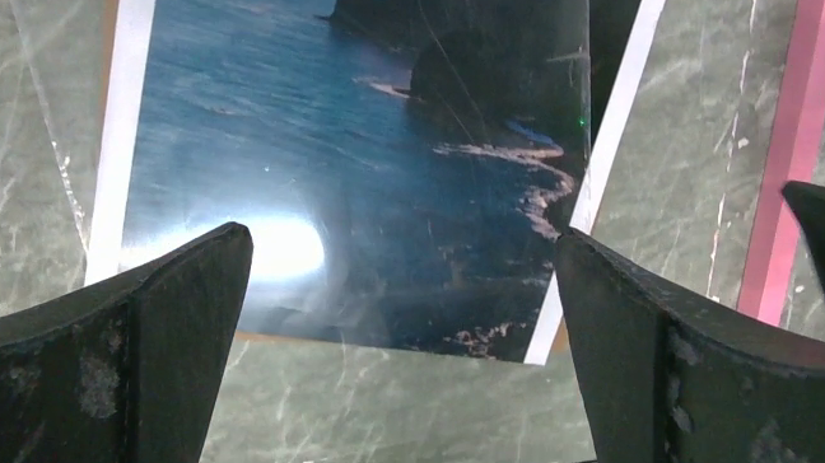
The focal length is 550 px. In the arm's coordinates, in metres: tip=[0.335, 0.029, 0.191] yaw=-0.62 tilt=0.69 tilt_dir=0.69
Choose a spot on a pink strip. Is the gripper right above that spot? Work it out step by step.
Pink strip: pixel (774, 230)
Spot straight below the gripper: (349, 133)
Gap right in the image ≈ 0.307 m
Gap up in the image ≈ -0.081 m
Image right, in the arm's axes = (cos(yaw), sin(yaw)) = (cos(-0.62), sin(-0.62)) = (0.814, -0.581)
Image up, in the arm's axes = (-sin(yaw), cos(yaw)) = (0.581, 0.814)
Move = gap right × image right + gap up × image up = 0.307 × (0.814, -0.581) + (-0.081) × (0.581, 0.814) = (0.203, -0.244) m
New position = tip + move = (0.335, 0.029) + (0.203, -0.244) = (0.538, -0.215) m
Length of the move = √(0.203² + (-0.244)²) = 0.317 m
Lined up (within 0.02 m)? 0.317 ≥ 0.02, so no
